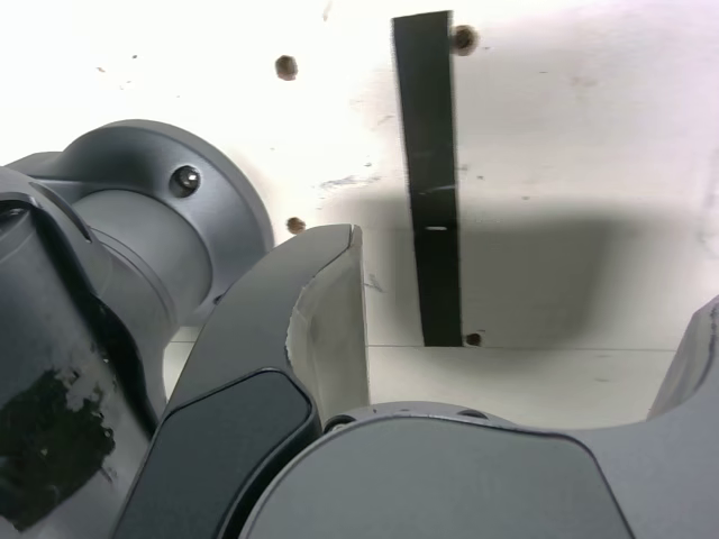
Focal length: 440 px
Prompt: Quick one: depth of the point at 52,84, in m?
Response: Maybe 0.181 metres.

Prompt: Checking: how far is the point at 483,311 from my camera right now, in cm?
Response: About 20.9 centimetres.

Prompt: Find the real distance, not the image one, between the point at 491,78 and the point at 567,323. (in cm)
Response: I'd say 11.8 centimetres.

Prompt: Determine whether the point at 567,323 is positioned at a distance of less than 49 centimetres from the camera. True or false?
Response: true

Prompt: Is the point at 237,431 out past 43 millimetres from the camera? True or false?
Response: true

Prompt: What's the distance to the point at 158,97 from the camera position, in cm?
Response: That's 17.6 centimetres.

